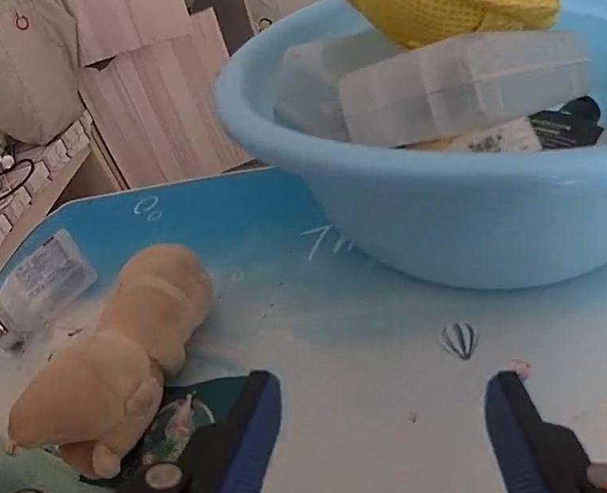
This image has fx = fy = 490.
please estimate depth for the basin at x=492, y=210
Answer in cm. Around 14.6 cm.
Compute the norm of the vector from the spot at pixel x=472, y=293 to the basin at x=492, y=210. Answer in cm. roughly 7.1 cm
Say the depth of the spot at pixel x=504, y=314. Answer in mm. It's about 193 mm away.
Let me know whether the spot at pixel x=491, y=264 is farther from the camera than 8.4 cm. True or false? True
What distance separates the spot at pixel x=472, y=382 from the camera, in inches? 6.9 in or so.
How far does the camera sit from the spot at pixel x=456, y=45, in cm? It's about 13.5 cm away.
